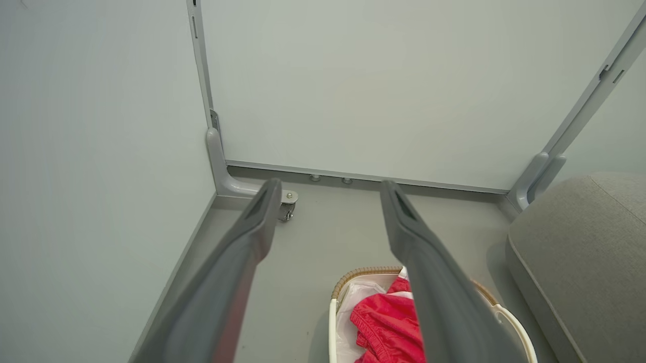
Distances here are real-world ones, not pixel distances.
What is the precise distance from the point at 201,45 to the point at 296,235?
0.507 metres

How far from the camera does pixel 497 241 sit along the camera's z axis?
0.732 meters

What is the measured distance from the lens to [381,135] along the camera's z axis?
0.691m

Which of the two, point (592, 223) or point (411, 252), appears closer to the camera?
point (411, 252)

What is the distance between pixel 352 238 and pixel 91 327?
1.774 feet

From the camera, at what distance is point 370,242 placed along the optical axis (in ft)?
2.212

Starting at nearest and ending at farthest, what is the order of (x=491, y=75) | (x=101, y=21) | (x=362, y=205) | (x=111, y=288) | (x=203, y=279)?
(x=203, y=279) < (x=101, y=21) < (x=111, y=288) < (x=491, y=75) < (x=362, y=205)

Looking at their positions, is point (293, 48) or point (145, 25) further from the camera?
point (293, 48)

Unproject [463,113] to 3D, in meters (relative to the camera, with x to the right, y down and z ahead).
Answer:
(0.374, -0.161, 0.652)

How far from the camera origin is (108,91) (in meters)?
0.263

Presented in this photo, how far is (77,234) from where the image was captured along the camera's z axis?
0.244 metres

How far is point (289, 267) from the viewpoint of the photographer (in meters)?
0.586

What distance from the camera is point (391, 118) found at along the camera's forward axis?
2.166 ft

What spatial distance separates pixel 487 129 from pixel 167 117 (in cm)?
77.2

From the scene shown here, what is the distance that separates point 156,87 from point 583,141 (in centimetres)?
108.5

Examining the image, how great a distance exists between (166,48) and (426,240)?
440 millimetres

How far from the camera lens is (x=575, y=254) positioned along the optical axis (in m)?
0.428

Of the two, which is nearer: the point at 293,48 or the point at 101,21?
the point at 101,21

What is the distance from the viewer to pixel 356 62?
1.878 feet

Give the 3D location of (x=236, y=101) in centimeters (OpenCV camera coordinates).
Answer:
(-22.3, -18.4, 62.9)

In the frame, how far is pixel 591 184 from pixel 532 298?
267mm

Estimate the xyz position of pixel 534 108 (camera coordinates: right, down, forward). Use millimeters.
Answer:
(567, -175, 641)

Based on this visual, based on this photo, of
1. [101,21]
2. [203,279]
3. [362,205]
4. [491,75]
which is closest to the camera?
[203,279]
